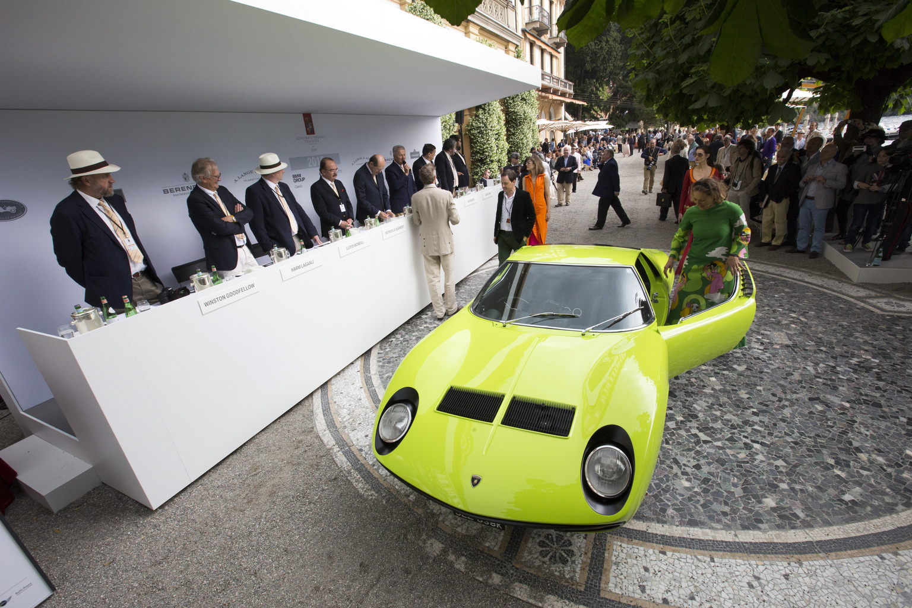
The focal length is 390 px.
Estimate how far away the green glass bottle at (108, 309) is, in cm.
260.2
